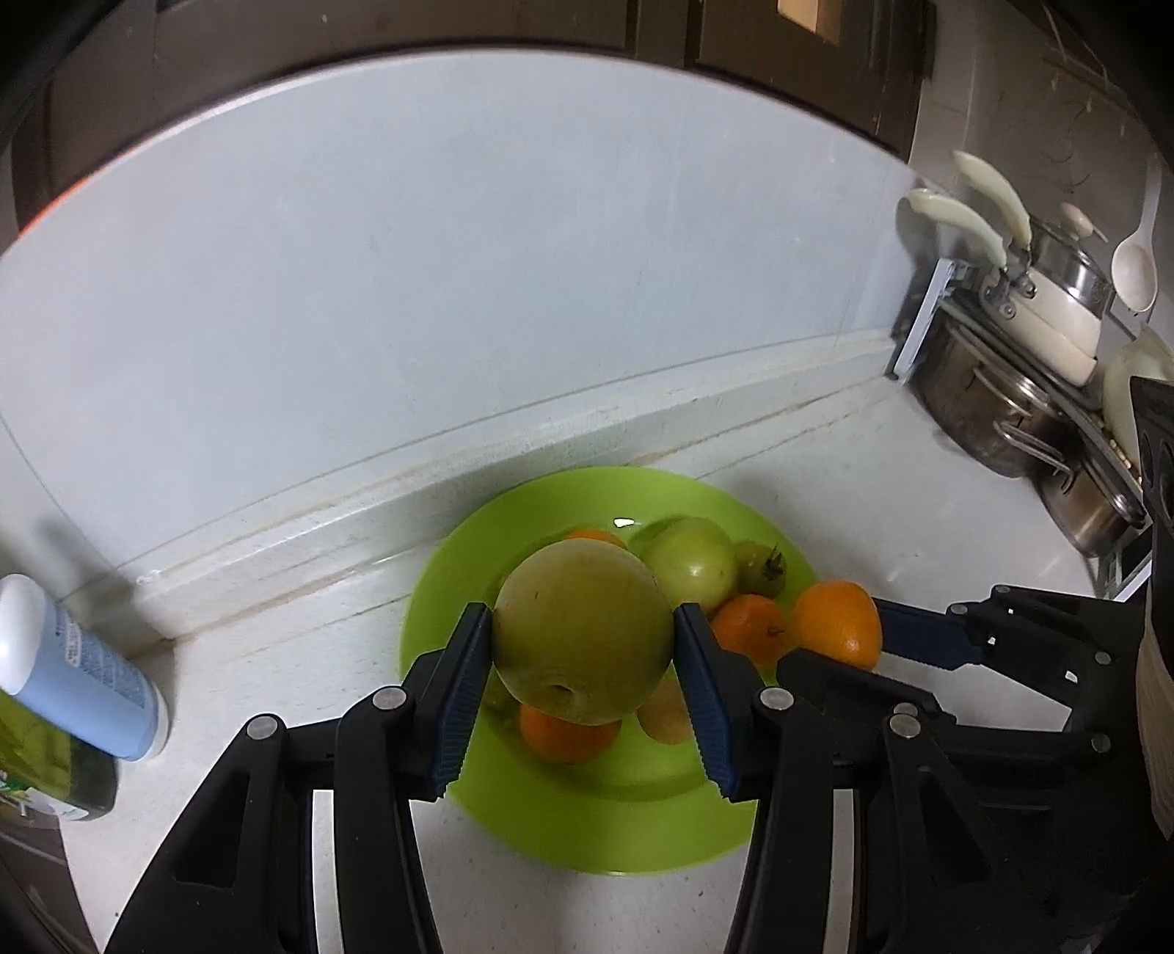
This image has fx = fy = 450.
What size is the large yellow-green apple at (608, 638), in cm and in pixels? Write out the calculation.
True span: about 4.5 cm
Opposite edges: (497, 601), (670, 659)
Span in the image = sqrt((670 - 497)^2 + (659 - 601)^2) = 182 px
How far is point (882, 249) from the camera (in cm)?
29.5
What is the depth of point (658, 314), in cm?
24.2
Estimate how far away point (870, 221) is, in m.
0.26
